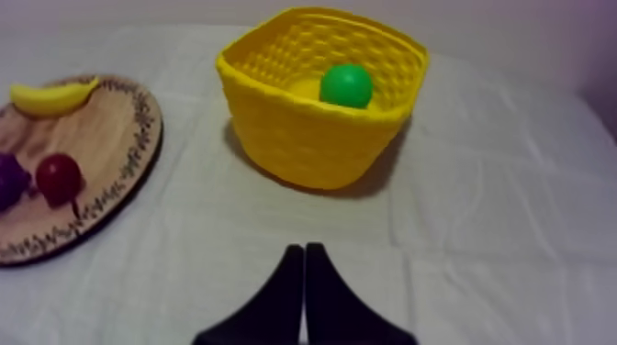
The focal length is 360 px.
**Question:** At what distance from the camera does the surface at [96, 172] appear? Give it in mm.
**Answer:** The depth is 308 millimeters.

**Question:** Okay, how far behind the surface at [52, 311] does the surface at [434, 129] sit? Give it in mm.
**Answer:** Roughly 234 millimeters.

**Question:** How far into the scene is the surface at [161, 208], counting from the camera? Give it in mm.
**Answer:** 299 millimeters.

